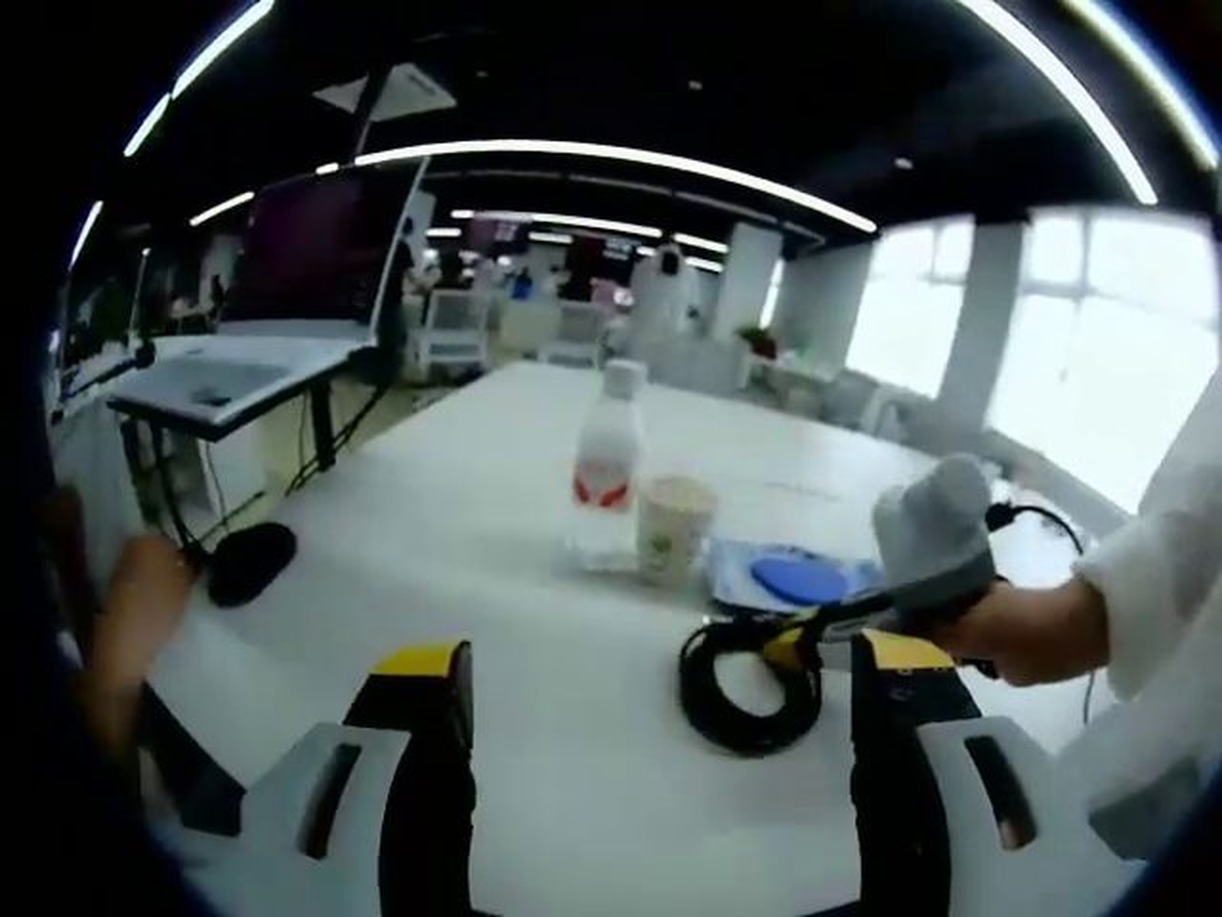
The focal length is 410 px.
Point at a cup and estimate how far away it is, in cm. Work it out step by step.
Position in the image: (676, 507)
Endpoints: (677, 476), (677, 585)
Apparent span = 585 - 476 = 109 px
True span ~ 9.8 cm
Distance from the camera = focal length * true span / apparent span = 410 * 9.8 / 109 = 36.9 cm
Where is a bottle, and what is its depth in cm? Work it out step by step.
Position in the image: (600, 539)
Endpoints: (575, 462), (638, 467)
Apparent span = sqrt((638 - 575)**2 + (467 - 462)**2) = 63 px
True span ~ 4.9 cm
Distance from the camera = focal length * true span / apparent span = 410 * 4.9 / 63 = 31.9 cm
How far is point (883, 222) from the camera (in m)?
3.550
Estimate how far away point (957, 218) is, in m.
2.387
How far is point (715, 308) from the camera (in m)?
5.534
